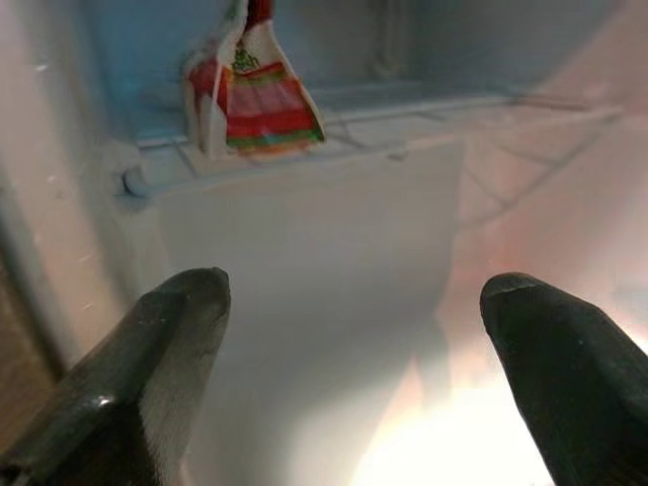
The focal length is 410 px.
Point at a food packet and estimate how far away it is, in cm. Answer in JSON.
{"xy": [248, 105], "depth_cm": 22.0}
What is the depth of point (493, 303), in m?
0.097
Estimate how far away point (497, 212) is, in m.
0.423
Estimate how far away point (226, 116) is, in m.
0.217
